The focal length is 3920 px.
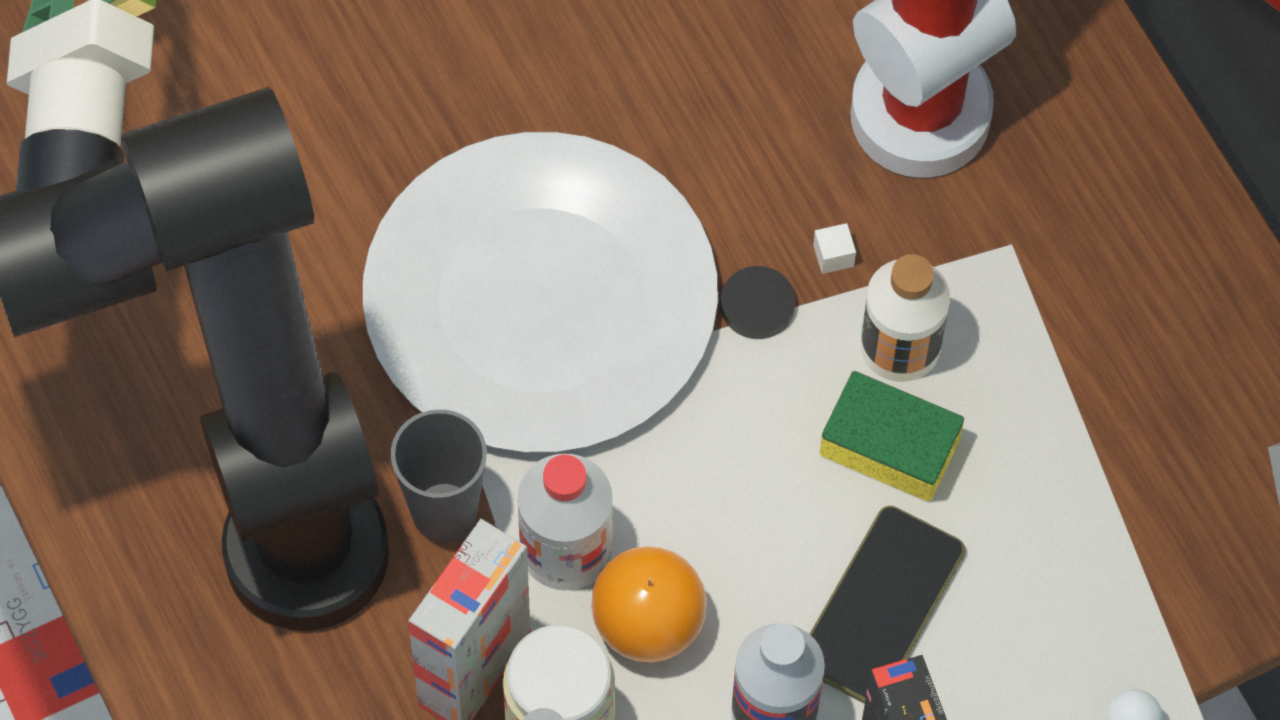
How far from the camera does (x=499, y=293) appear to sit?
292.3cm

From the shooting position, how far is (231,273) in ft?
8.151

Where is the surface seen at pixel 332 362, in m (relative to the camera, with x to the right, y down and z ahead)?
(-0.228, 0.002, 2.903)

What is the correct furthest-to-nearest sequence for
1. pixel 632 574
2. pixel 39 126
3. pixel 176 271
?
pixel 176 271 → pixel 632 574 → pixel 39 126

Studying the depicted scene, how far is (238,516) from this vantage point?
2.630m

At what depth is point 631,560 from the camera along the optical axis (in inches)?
108.83

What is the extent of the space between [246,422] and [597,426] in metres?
0.352

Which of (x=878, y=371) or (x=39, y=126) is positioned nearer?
(x=39, y=126)

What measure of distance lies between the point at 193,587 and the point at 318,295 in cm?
24.8

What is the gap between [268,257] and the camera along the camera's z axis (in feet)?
8.170

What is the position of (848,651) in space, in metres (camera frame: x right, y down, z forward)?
(0.149, 0.209, 2.803)

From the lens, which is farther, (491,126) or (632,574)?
(491,126)

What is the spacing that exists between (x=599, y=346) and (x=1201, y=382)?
0.447 m

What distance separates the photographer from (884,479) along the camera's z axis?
2859 mm

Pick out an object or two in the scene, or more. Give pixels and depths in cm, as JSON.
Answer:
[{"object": "sponge", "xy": [891, 435], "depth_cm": 284.1}, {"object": "jar", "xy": [560, 675], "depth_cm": 269.0}]

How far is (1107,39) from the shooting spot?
9.922 feet

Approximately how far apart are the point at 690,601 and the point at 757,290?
27.9 cm

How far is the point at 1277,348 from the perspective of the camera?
291.6 cm
